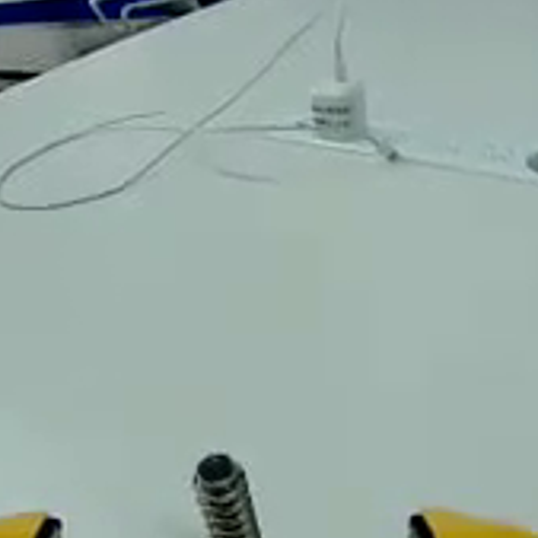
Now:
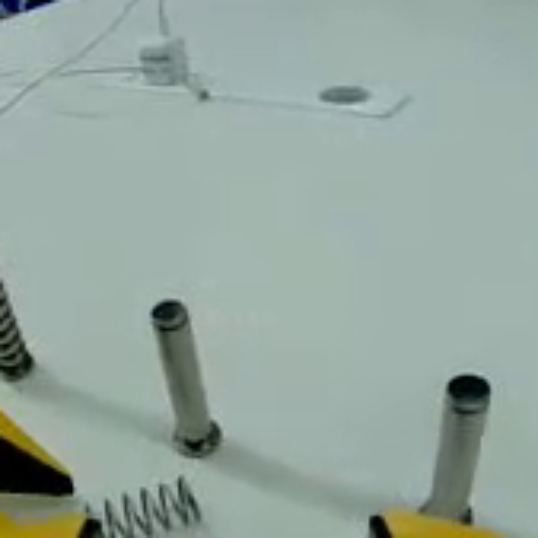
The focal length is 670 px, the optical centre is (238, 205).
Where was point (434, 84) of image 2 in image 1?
out of view
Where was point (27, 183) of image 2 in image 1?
[201, 275]
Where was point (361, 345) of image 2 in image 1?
out of view
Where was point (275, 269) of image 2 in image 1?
out of view
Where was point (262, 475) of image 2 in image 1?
out of view
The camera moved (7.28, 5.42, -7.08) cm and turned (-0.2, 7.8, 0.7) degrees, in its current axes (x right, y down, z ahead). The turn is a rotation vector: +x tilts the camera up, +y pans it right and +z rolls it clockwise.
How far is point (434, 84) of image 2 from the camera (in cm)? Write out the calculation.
In image 1: out of view, so can't triangulate
Depth by eye ~ 52.5 cm
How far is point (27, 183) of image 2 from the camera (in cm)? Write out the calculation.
In image 1: (201, 275)
Lens distortion: too large to triangulate
Depth by eye ~ 44.2 cm
